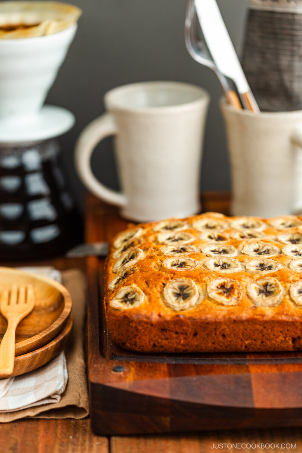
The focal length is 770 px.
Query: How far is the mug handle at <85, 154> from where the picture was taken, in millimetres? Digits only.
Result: 671
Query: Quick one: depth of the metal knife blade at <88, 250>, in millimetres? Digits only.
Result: 630
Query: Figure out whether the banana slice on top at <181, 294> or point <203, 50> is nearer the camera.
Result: banana slice on top at <181, 294>
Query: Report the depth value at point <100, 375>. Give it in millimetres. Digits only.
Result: 486
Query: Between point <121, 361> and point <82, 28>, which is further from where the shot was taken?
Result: point <82, 28>
